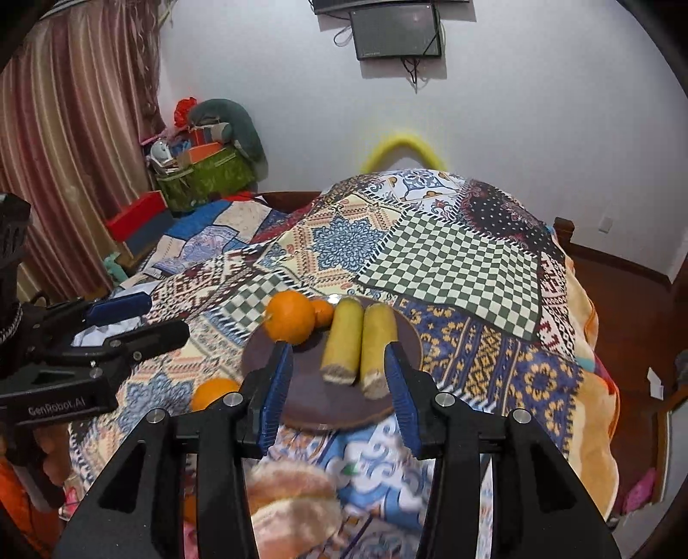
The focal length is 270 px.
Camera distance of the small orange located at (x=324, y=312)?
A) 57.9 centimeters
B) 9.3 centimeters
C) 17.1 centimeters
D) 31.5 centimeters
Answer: D)
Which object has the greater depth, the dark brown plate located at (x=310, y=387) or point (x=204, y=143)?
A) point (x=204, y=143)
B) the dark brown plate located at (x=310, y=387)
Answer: A)
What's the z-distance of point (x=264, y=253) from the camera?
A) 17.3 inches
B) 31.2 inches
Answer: A)
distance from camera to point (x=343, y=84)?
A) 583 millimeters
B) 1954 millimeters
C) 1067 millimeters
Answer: C)
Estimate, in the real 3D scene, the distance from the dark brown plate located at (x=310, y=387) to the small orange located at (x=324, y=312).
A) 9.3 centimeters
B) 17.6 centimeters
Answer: A)
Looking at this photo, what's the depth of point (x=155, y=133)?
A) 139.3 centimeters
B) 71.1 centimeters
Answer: A)
